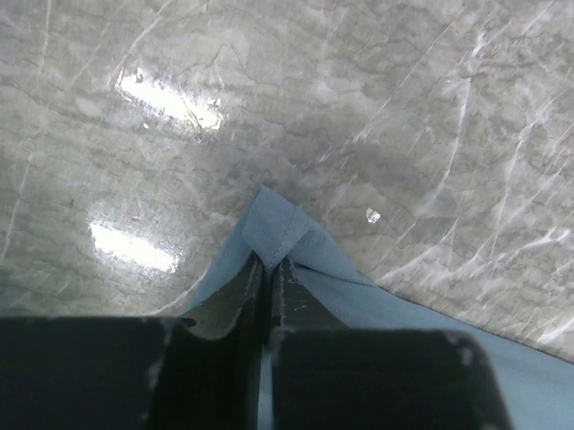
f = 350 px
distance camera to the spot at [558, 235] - 17.8 centimetres
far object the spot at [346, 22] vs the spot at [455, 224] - the spot at [455, 224]
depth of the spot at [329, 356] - 3.2 centimetres
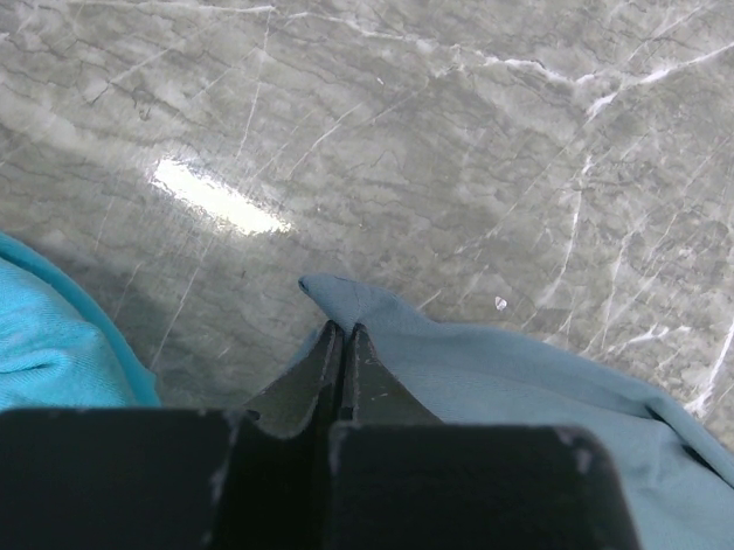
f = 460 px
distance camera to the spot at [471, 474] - 3.1 centimetres
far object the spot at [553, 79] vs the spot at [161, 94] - the spot at [553, 79]
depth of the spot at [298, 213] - 21.0 centimetres
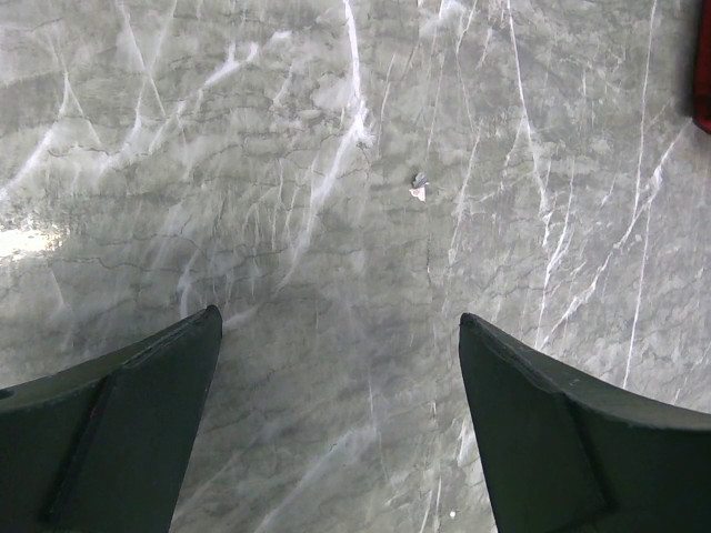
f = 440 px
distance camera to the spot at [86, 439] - 7.7 centimetres
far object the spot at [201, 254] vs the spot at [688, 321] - the spot at [688, 321]
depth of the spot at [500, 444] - 10.5 centimetres
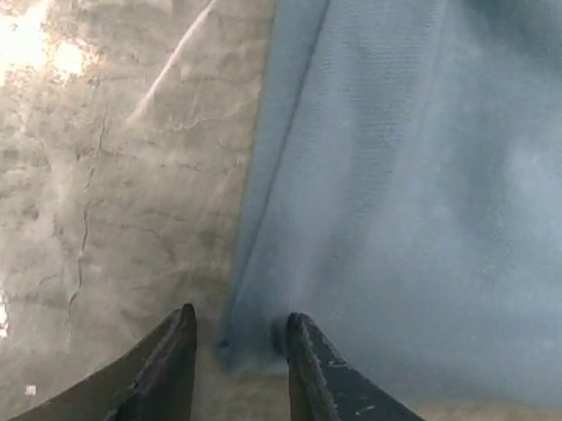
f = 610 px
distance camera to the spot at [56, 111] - 14.1 centimetres
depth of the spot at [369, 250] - 15.9 centimetres
